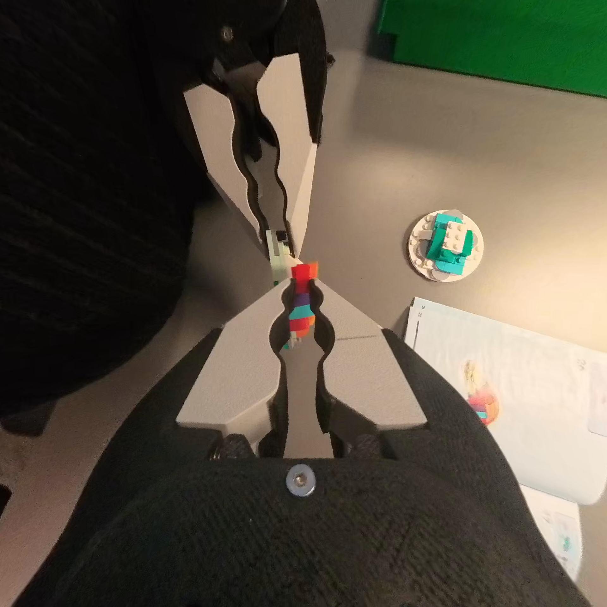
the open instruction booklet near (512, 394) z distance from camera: 0.207 metres.
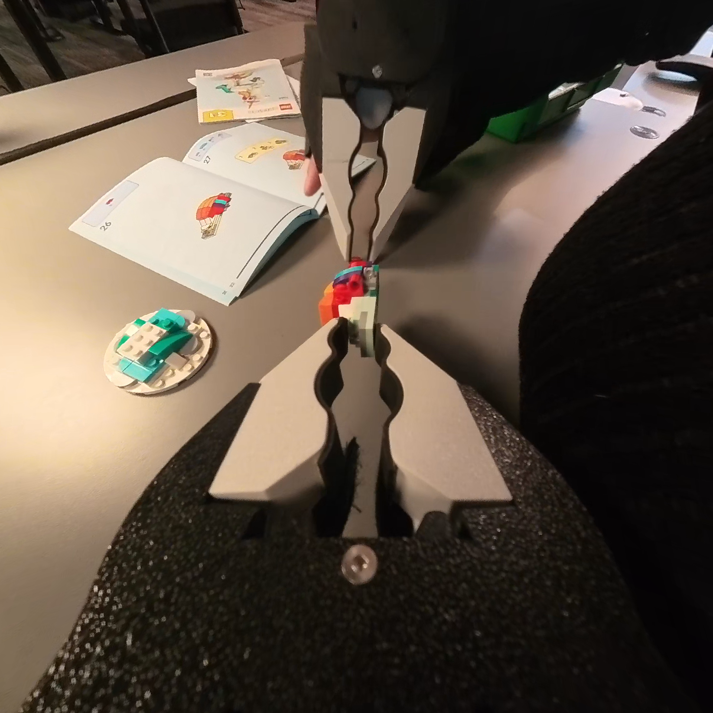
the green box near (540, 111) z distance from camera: 0.334 metres.
